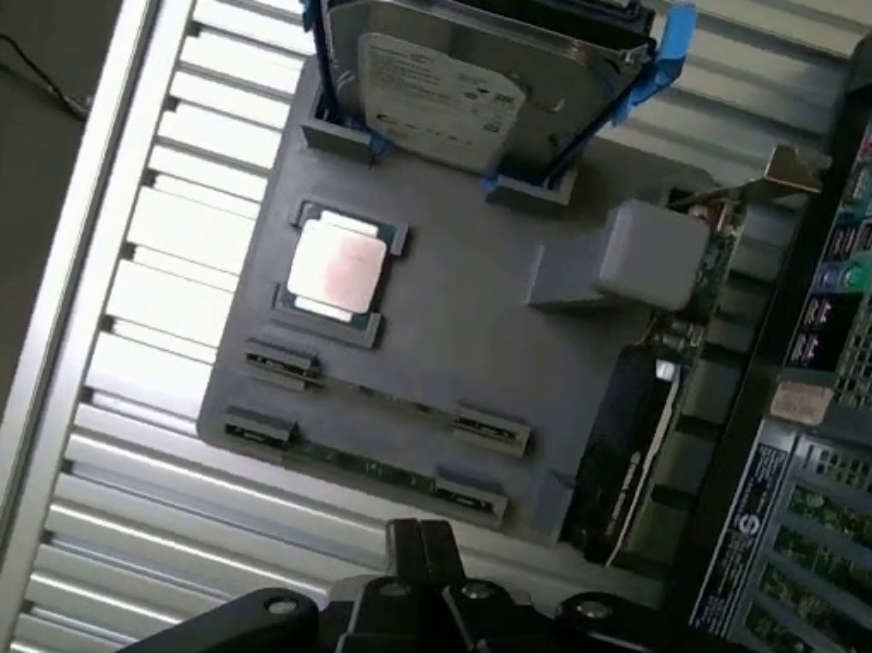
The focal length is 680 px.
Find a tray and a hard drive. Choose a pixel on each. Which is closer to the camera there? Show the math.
Tray: pixel (453, 343), depth ≈ 34.2 cm
Hard drive: pixel (453, 74), depth ≈ 23.0 cm
Depths: 23.0 < 34.2
Answer: hard drive
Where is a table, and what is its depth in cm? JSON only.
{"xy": [146, 290], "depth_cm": 35.3}
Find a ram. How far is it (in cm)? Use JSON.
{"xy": [364, 467], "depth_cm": 34.8}
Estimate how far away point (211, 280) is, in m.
0.354
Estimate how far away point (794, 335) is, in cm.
32.5
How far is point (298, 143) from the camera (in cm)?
34.0
